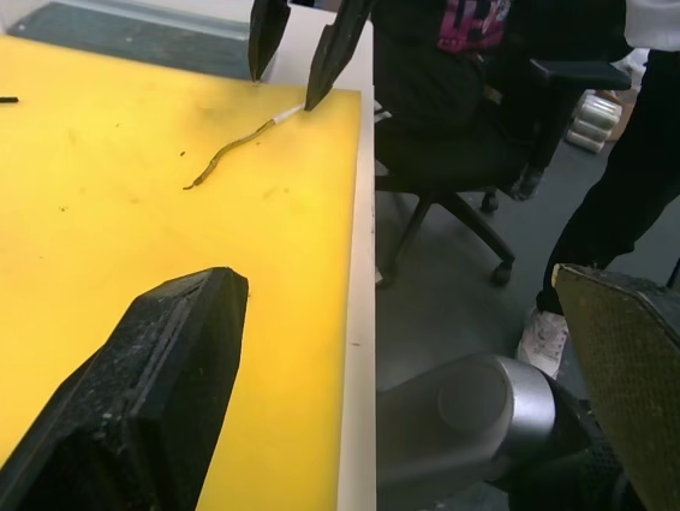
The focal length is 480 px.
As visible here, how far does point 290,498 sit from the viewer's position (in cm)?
15.9

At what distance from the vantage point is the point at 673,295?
0.07m

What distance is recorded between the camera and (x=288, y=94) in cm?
35.7

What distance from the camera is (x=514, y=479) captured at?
31.9 cm

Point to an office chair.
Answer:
[477, 111]

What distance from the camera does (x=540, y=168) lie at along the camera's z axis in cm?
94.9

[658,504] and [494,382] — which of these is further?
[494,382]

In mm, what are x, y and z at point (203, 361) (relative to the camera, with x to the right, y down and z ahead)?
(-20, 16, 72)

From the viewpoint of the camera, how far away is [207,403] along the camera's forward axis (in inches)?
2.92

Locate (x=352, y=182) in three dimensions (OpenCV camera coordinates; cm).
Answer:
(0.8, -4.5, 29.2)

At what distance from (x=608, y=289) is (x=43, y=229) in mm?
235

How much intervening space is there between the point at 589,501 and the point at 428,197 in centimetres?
89.3

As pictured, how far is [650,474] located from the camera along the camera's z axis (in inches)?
2.68

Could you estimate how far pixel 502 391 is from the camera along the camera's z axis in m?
0.33

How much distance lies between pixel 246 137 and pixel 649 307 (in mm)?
268

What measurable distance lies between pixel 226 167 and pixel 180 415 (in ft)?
0.76

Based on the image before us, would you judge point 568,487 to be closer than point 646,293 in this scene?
No

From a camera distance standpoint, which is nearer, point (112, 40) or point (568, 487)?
point (568, 487)
